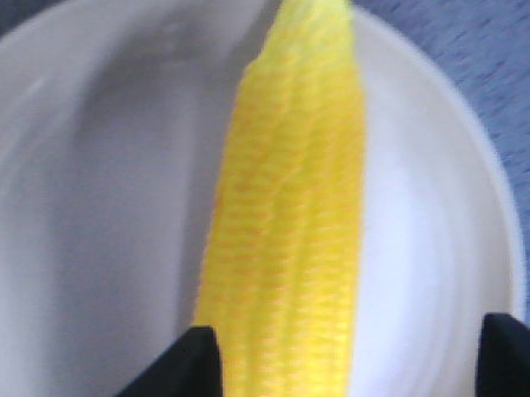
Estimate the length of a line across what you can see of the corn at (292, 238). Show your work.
Physical span ≈ 4.3 cm
Endpoints: (210, 232), (358, 244)
Span in pixels = √((358 − 210)² + (244 − 232)²) = 148 px
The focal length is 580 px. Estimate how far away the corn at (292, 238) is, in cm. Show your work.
Depth = focal length × physical span ÷ span in pixels = 580 × 4.3 ÷ 148 = 16.9 cm
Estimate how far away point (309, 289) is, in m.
0.165
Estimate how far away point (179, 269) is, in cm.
19.5
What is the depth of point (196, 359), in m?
0.099
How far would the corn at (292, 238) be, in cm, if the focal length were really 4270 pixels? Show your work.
Depth = focal length × physical span ÷ span in pixels = 4270 × 4.3 ÷ 148 = 124.1 cm
